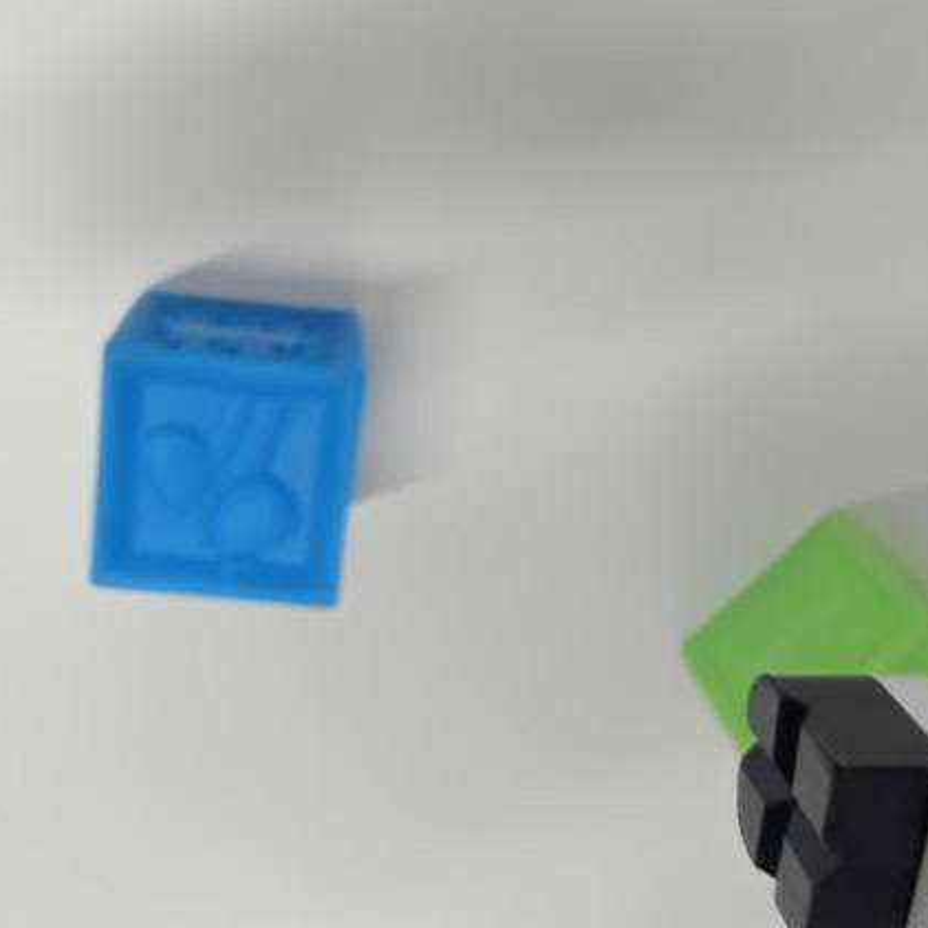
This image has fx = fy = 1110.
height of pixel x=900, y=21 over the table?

0.0 cm

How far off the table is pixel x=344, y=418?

5.1 cm

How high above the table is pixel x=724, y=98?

0.0 cm

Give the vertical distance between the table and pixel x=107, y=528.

5.2 cm

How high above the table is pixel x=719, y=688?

2.4 cm

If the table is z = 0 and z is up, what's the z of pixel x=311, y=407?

4.9 cm

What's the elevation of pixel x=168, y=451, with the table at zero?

4.9 cm

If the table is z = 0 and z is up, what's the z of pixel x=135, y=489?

5.0 cm

